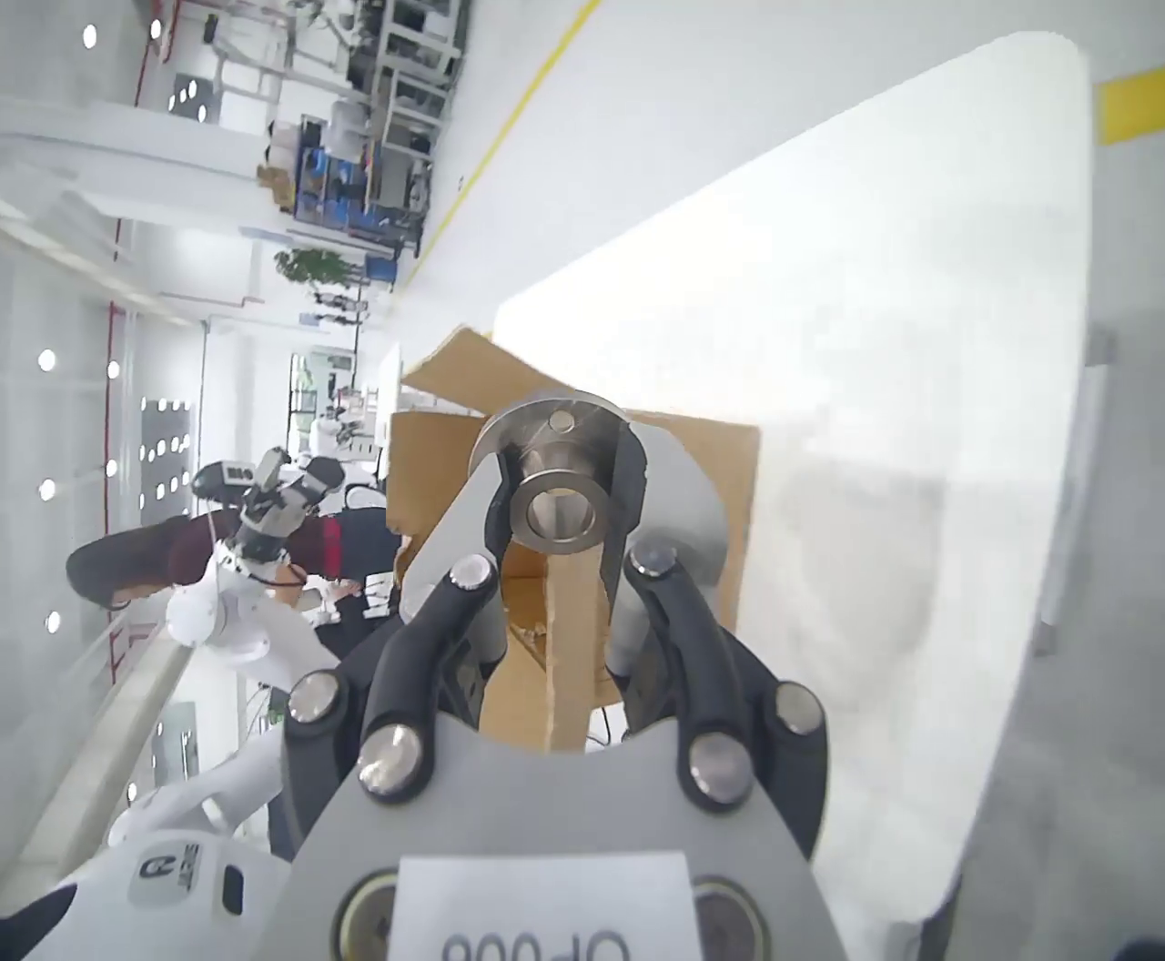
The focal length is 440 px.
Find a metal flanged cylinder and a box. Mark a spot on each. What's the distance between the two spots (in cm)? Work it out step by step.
Metal flanged cylinder: pixel (560, 439), depth: about 12.5 cm
Box: pixel (556, 672), depth: about 22.6 cm
Difference in the image plane: about 11.4 cm
Depth difference = 22.6 - 12.5 = 10.1 cm
Total distance = sqrt(difference in the image plane^2 + depth difference^2) = sqrt(11.4^2 + 10.1^2) = 15.2 cm
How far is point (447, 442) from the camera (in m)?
0.571
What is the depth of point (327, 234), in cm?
520.3
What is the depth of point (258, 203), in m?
4.806
